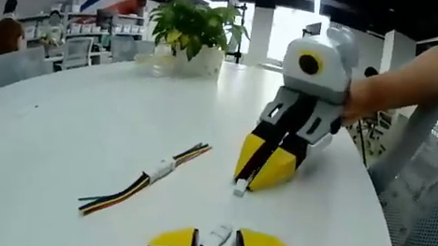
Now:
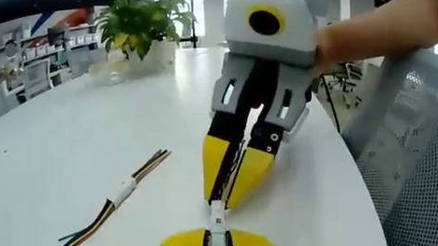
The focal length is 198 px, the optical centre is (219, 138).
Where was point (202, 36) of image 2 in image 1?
[245, 54]
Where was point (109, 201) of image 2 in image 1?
[145, 175]
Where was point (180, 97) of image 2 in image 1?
[222, 103]
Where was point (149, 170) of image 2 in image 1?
[190, 158]
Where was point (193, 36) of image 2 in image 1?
[237, 51]
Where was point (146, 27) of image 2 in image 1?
[199, 30]
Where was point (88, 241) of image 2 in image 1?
[114, 207]
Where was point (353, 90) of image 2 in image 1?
[379, 138]
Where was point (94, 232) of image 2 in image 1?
[123, 200]
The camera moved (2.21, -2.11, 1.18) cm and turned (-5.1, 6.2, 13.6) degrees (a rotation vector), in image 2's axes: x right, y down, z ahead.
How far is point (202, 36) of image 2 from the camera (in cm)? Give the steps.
Match in image 1: (245, 54)
Lens distortion: too large to triangulate
Estimated depth ≈ 518.5 cm
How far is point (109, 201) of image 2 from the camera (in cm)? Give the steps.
Match in image 1: (145, 175)
Lens distortion: too large to triangulate
Estimated depth ≈ 14.7 cm
